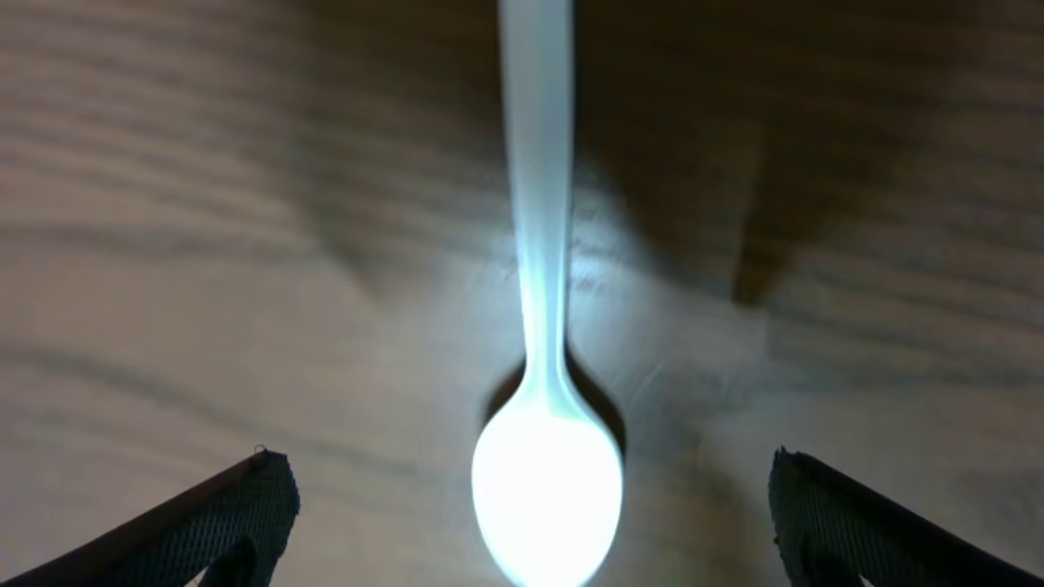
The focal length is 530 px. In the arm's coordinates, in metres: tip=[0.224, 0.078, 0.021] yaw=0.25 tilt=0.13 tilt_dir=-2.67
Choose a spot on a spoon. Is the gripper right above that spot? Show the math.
Spoon: at (545, 465)
Where the gripper would land: (541, 369)
Gap right in the picture ≈ 0.002 m
Gap up in the picture ≈ -0.028 m
Picture right, in the arm's axes = (cos(yaw), sin(yaw)) = (cos(0.25), sin(0.25)) = (0.969, 0.247)
Picture up, in the arm's axes = (-sin(yaw), cos(yaw)) = (-0.247, 0.969)
Move = gap right · picture right + gap up · picture up = 0.002 · (0.969, 0.247) + (-0.028) · (-0.247, 0.969) = (0.009, -0.027) m
New position = tip + move = (0.224, 0.078) + (0.009, -0.027) = (0.233, 0.051) m
Distance to move = √(0.009² + (-0.027)²) = 0.028 m
Lined up (within 0.02 m)? 0.028 ≥ 0.02, so no
